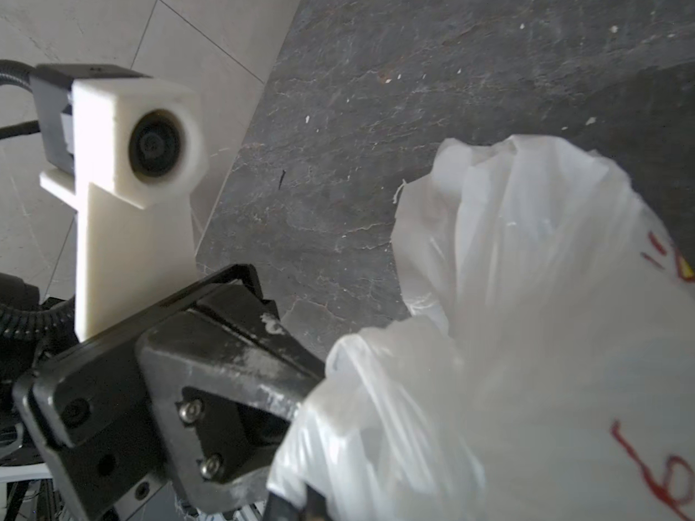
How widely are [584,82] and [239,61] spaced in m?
0.536

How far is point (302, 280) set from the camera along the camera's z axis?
1.473 feet

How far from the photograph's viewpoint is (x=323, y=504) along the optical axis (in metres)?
0.075

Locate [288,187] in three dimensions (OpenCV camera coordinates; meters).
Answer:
(-0.085, -0.093, 0.508)

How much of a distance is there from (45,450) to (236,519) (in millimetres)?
386

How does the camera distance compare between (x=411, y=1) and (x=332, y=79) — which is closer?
(x=411, y=1)

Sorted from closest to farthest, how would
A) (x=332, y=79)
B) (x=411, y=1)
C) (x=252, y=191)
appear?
1. (x=411, y=1)
2. (x=332, y=79)
3. (x=252, y=191)

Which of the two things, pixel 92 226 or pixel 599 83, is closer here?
pixel 92 226

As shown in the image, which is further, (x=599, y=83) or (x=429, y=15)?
(x=429, y=15)

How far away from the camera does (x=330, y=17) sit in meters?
0.539

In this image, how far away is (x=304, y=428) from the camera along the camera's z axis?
3.29 inches

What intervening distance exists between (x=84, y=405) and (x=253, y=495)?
59mm

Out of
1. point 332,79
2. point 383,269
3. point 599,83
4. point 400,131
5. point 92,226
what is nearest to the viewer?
point 92,226

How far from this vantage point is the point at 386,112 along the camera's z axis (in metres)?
0.430

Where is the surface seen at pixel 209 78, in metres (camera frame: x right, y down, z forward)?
(-0.237, -0.288, 0.616)

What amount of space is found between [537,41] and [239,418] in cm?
37.1

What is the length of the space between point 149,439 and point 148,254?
60 mm

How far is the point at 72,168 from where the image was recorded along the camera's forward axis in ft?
0.350

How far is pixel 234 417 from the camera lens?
0.391 feet

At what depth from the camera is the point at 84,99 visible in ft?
0.309

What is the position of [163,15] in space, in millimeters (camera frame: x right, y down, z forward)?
(-280, -346, 541)

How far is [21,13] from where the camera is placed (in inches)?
17.08

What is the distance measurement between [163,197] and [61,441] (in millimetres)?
75
